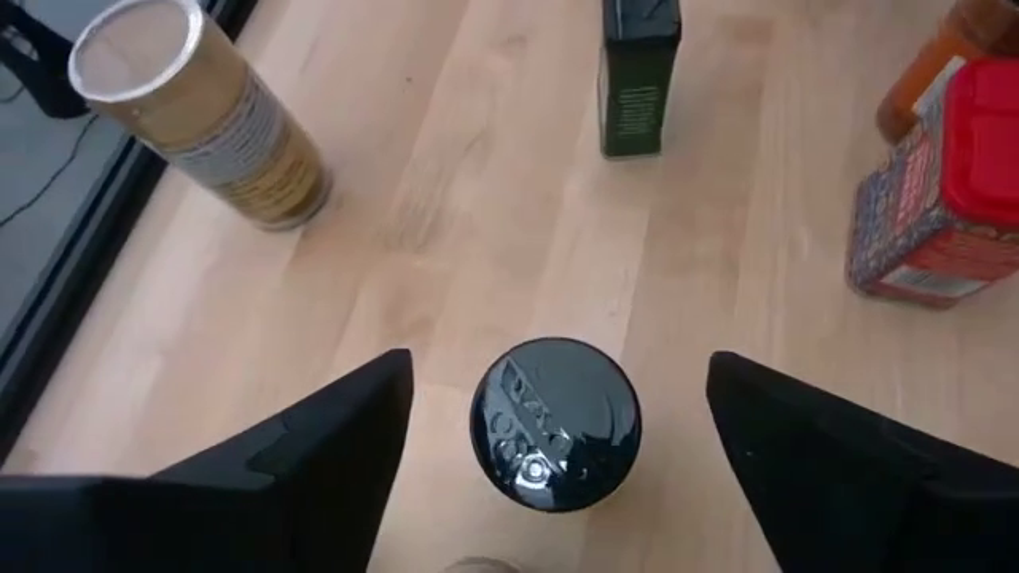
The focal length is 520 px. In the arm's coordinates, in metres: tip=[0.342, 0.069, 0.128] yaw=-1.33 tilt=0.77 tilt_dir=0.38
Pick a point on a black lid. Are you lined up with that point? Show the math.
Black lid: at (553, 408)
Spot straight below the gripper: (565, 401)
Gap right in the picture ≈ -0.003 m
Gap up in the picture ≈ -0.001 m
Picture right, in the arm's axes = (cos(yaw), sin(yaw)) = (cos(-1.33), sin(-1.33)) = (0.238, -0.971)
Picture up, in the arm's axes = (-sin(yaw), cos(yaw)) = (0.971, 0.238)
Move = gap right · picture right + gap up · picture up = -0.003 · (0.238, -0.971) + (-0.001) · (0.971, 0.238) = (-0.002, 0.003) m
New position = tip + move = (0.342, 0.069) + (-0.002, 0.003) = (0.340, 0.072) m
Length of the move = √((-0.002)² + 0.003²) = 0.004 m
Lined up (within 0.02 m)? 0.004 < 0.02, so yes
